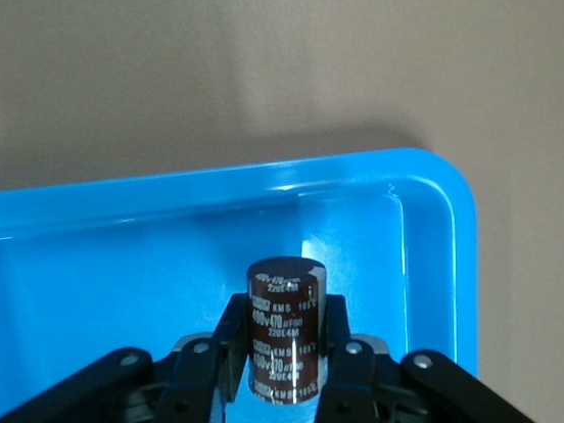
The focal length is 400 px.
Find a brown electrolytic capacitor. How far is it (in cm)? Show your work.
Pixel: (285, 329)
Endpoints: (286, 257), (286, 404)
Span in pixels = 404 − 257 = 147 px
Actual span ≈ 5.0 cm
Distance = focal length × actual span ÷ span in pixels = 400 × 5.0 ÷ 147 = 13.6 cm
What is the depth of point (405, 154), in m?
0.170
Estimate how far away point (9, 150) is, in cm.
16.6
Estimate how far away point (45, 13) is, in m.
0.161
